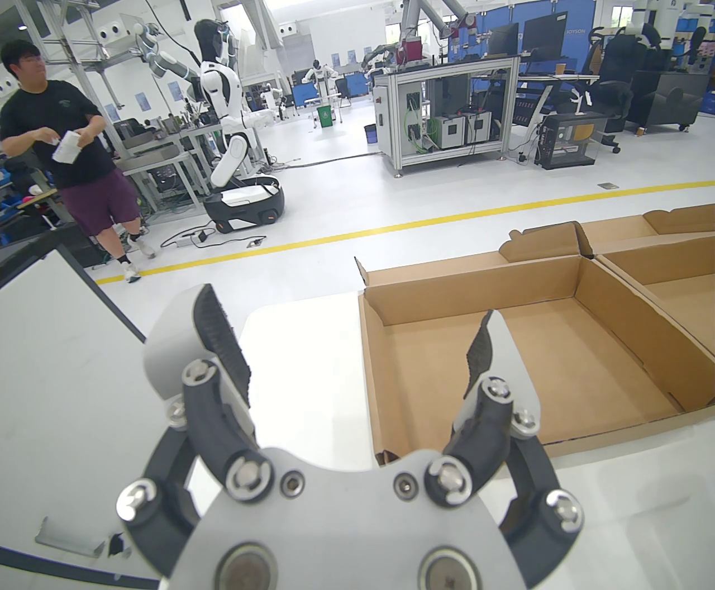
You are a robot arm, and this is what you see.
Query: checking depth order, the surface at (x=459, y=67) or the surface at (x=317, y=58) nearer the camera?
Result: surface at (x=459, y=67)
Query: what depth is the surface at (x=129, y=400) at
Give it in centimetres. Leave out the unit.
Result: 45
Query: I want the depth gap: how far behind the surface at (x=590, y=246) is the surface at (x=528, y=57), in centimetres? Leave out the unit.
Result: 187
Query: The surface at (x=166, y=165): more than 600 cm from the lens or not? Return a boolean.
Result: False
Query: Please determine how far apart the surface at (x=262, y=171) and the surface at (x=528, y=57) are. Give it in centimetres. Leave out the unit.
Result: 326
